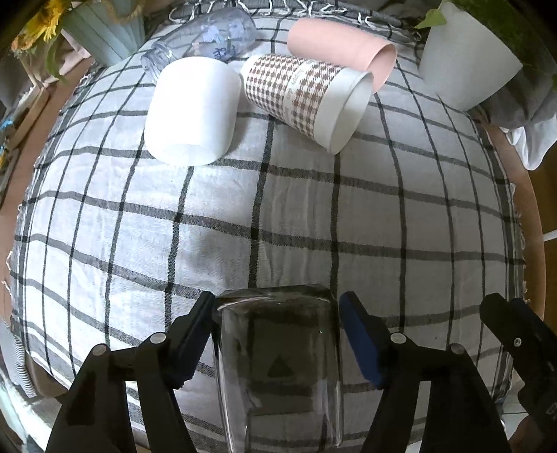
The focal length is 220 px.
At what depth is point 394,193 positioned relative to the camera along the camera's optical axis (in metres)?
0.163

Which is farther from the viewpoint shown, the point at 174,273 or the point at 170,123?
the point at 174,273

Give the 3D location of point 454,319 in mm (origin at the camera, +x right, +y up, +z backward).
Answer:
(157, -79, -135)

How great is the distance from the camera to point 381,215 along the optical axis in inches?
6.17

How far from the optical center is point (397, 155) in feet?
0.570

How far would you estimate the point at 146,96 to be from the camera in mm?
185

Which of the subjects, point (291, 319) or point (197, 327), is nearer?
point (197, 327)

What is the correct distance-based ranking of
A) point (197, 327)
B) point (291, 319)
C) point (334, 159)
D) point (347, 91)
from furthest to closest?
point (334, 159), point (291, 319), point (347, 91), point (197, 327)

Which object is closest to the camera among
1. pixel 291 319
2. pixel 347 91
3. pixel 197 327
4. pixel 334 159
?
pixel 197 327

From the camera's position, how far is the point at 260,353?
12.6cm

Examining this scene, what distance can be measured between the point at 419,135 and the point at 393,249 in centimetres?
13.4

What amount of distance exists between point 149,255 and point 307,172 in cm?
13.4

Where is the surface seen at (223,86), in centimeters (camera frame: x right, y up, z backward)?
(-3.6, 9.4, -12.2)

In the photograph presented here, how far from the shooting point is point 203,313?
93 millimetres

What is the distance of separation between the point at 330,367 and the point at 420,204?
0.150 metres

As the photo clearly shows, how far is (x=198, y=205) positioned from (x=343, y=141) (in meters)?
0.125

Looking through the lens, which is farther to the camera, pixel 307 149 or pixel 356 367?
pixel 307 149

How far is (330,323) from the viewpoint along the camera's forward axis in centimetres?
13.1

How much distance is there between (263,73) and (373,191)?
124mm

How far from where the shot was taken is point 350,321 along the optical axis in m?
0.093

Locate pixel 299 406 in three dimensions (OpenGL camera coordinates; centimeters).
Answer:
(1.5, -12.6, -11.6)

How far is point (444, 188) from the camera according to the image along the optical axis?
6.62 inches

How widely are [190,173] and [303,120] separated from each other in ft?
0.306
